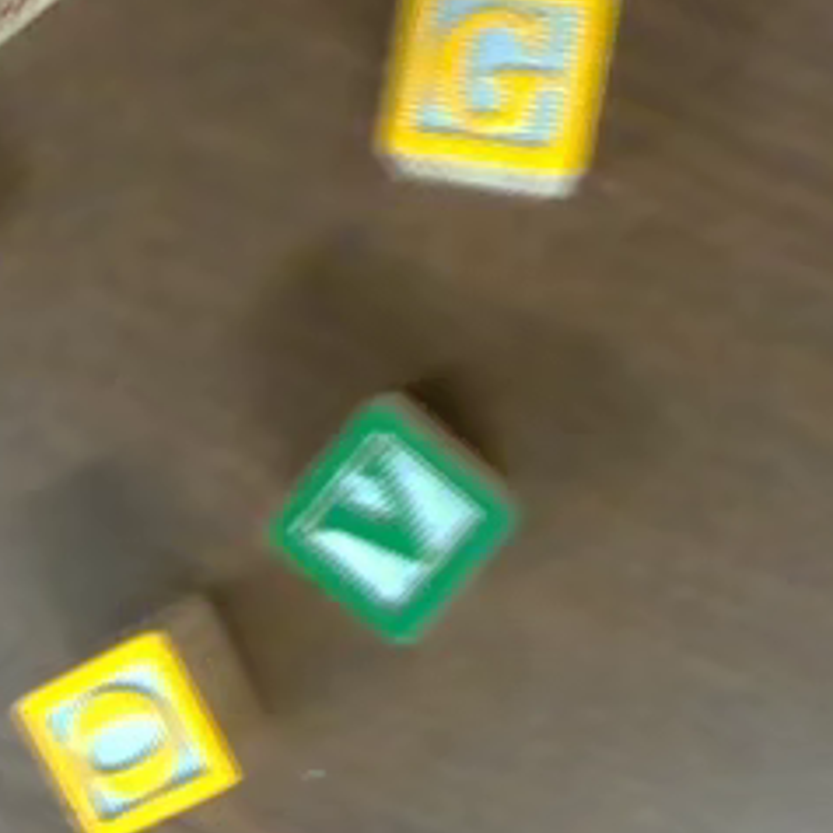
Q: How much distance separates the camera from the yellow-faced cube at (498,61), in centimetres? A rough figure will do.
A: 18
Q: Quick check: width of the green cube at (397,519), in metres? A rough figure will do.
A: 0.03
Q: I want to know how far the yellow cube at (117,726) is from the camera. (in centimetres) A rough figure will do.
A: 20
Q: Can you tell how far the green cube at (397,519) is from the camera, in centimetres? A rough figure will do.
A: 19
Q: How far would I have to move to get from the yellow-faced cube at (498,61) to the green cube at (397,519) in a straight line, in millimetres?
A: 76
